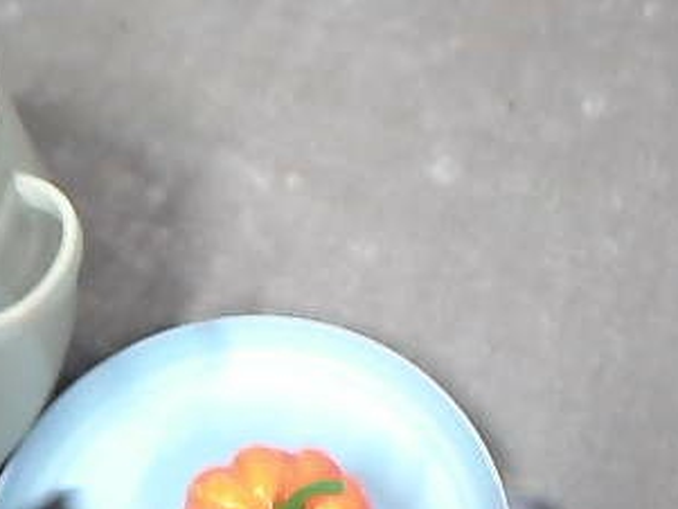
1. What is the depth value of pixel (138,37)?
57.9cm
2. From where this photo was taken, how far away is pixel (469,323)?
45.7cm
3. Which is further into the scene, pixel (613,429) or pixel (397,104)?
pixel (397,104)
